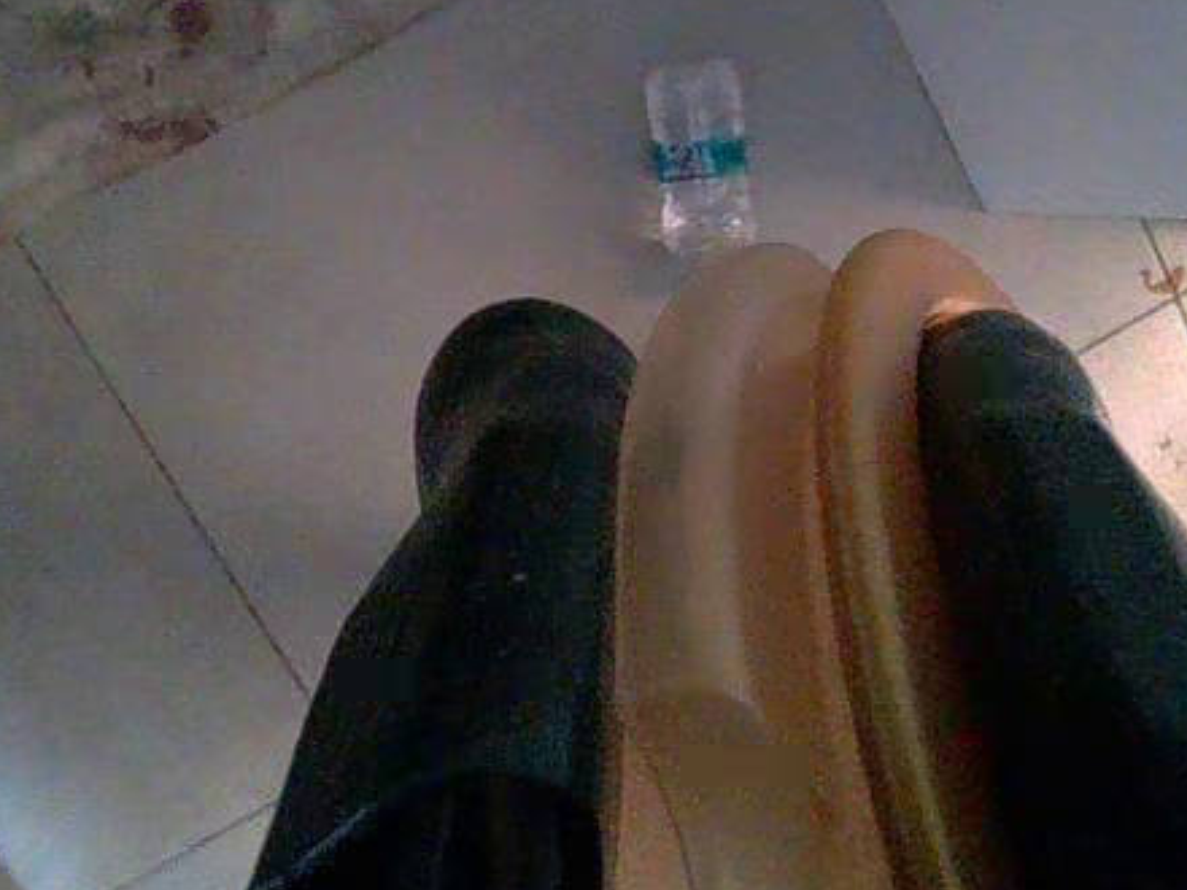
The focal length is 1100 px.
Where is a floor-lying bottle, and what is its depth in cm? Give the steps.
Location: (702, 155)
Edges: (648, 163), (748, 152)
Span in the image = √((748 − 648)² + (163 − 152)²) = 101 px
Physical span ≈ 5.8 cm
Distance = focal length × physical span ÷ span in the image = 1100 × 5.8 ÷ 101 = 63.2 cm
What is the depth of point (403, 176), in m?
0.64
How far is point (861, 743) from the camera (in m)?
0.06
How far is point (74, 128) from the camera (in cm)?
63.0
